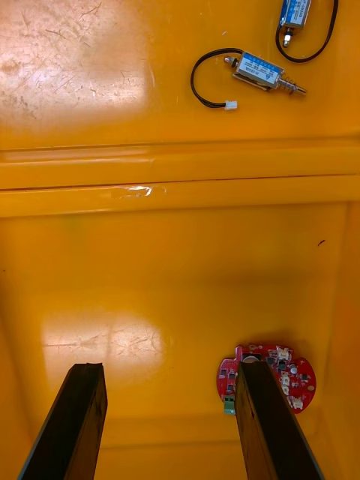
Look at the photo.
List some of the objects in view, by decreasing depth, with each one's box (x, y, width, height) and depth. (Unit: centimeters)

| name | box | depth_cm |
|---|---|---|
| red circuit board | [217, 344, 99, 70] | 26.8 |
| yellow plastic bin | [0, 0, 360, 480] | 24.0 |
| small metal solenoid | [224, 52, 83, 42] | 19.2 |
| small metal solenoid | [279, 0, 32, 48] | 18.2 |

